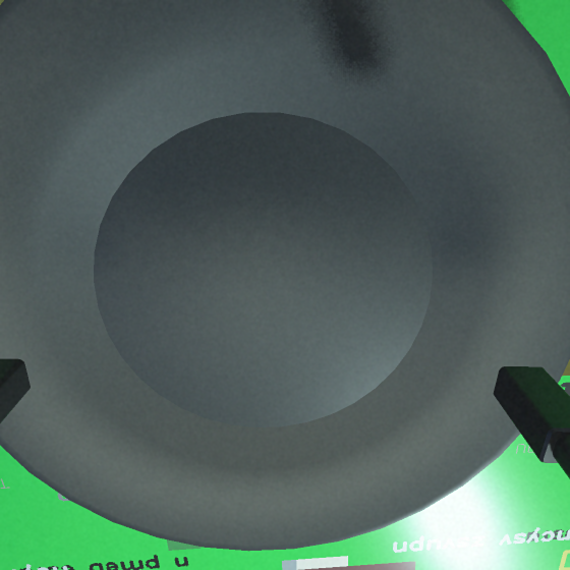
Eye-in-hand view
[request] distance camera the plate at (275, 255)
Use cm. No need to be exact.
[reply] around 15 cm
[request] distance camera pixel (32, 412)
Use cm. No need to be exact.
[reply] around 15 cm
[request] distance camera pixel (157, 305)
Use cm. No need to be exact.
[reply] around 16 cm
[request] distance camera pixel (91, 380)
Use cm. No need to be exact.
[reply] around 16 cm
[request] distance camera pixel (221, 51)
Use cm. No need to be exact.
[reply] around 12 cm
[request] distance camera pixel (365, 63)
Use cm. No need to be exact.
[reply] around 12 cm
